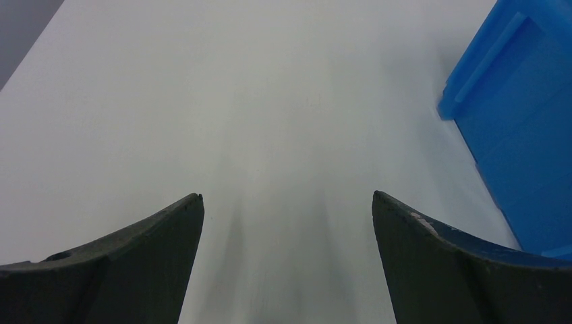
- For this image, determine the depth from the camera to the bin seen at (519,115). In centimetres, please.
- Somewhere near 18.4 centimetres.
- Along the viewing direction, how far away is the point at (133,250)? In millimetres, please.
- Depth: 80 millimetres.
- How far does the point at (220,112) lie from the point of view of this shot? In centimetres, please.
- The depth is 25.4 centimetres.
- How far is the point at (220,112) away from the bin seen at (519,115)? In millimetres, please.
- About 220 millimetres apart.
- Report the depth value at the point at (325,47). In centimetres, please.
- Roughly 29.5 centimetres from the viewpoint.
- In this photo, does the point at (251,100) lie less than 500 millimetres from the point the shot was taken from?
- yes
